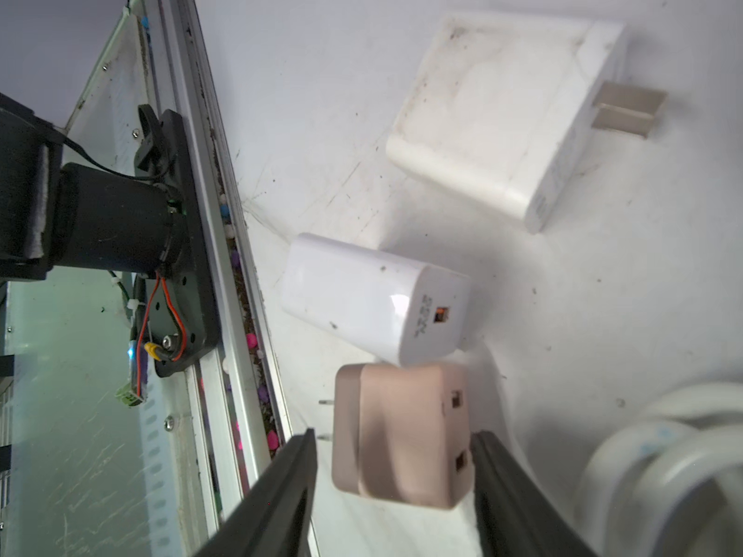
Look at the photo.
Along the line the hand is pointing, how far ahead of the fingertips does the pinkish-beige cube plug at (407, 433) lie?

6 millimetres from the fingertips.

